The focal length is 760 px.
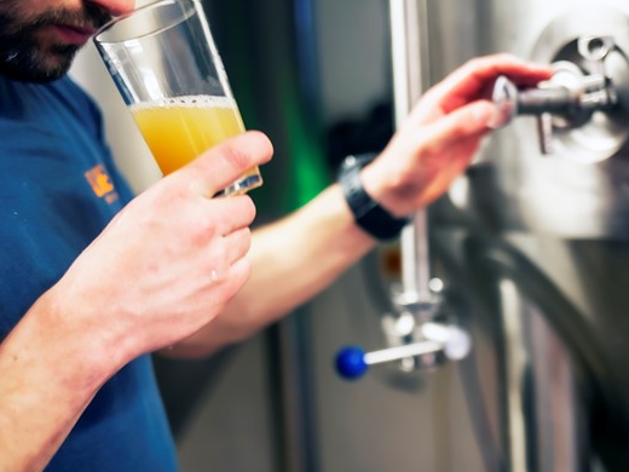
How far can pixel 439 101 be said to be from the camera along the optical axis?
78cm

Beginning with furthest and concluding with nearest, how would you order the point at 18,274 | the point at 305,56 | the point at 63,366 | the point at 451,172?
the point at 305,56 > the point at 451,172 > the point at 18,274 > the point at 63,366

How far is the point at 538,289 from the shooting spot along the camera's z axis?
0.82 meters

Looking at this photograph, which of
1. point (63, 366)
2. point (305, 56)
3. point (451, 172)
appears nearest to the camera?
point (63, 366)

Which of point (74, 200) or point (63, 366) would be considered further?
point (74, 200)

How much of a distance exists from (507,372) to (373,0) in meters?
0.50

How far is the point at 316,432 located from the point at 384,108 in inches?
18.4

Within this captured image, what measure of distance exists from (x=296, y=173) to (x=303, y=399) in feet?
1.06

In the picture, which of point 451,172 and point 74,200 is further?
point 451,172

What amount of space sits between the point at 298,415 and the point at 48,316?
65 centimetres

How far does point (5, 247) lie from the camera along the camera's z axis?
0.58 m

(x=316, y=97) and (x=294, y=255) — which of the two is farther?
(x=316, y=97)

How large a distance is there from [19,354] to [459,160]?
490mm

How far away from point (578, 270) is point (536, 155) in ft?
0.41

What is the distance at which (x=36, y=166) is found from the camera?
0.65 metres

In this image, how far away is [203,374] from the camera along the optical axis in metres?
1.08

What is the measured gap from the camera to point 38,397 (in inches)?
19.3

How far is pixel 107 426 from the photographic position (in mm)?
635

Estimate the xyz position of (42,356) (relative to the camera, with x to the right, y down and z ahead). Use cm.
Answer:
(-17, 8, 49)

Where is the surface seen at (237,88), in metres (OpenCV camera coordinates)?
(-0.10, -0.20, 1.03)

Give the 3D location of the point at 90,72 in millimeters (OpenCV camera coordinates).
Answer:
(-290, -212, 1003)

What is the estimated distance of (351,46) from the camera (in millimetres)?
1001

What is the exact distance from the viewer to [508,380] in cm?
86
